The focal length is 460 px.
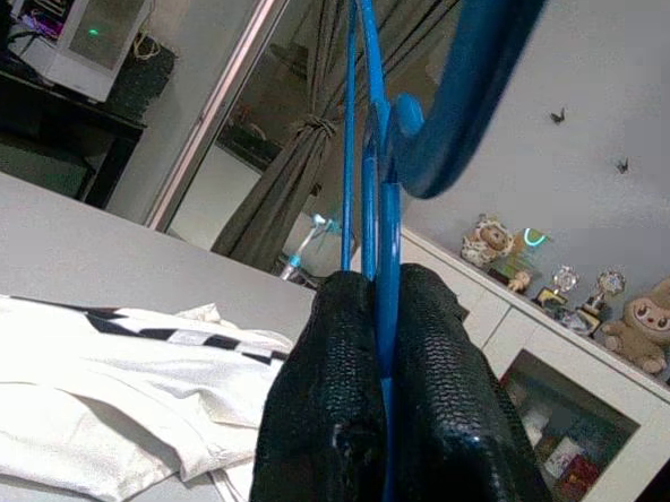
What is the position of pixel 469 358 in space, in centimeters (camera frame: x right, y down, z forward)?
(1.9, 1.6, 6.6)

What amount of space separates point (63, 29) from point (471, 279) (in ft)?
4.197

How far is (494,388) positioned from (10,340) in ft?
1.096

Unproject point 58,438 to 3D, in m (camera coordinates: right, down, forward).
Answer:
(-0.164, 0.111, 0.271)

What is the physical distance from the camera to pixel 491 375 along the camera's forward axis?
0.220ft

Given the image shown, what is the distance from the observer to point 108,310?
1.203 feet

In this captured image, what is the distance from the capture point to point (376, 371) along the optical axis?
0.066 meters

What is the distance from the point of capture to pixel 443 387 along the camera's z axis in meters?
0.061

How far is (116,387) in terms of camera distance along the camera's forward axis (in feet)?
0.973

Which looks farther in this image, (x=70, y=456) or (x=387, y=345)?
(x=70, y=456)

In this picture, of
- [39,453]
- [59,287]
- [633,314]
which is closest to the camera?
[39,453]

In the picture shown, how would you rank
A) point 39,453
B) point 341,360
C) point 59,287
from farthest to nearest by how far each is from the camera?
point 59,287
point 39,453
point 341,360

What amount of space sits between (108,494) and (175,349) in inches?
4.06

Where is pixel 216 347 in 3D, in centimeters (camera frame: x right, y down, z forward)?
(-9.6, 7.9, 37.3)

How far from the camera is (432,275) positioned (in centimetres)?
8.9

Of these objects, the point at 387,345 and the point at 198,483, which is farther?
the point at 198,483

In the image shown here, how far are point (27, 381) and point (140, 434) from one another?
0.253ft

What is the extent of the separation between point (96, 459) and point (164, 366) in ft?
0.227

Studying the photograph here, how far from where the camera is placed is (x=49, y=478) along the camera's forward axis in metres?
0.248

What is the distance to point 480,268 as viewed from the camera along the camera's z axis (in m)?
1.266

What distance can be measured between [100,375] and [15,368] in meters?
0.050

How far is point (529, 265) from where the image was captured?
4.195 feet

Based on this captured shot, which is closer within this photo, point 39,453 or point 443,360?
point 443,360
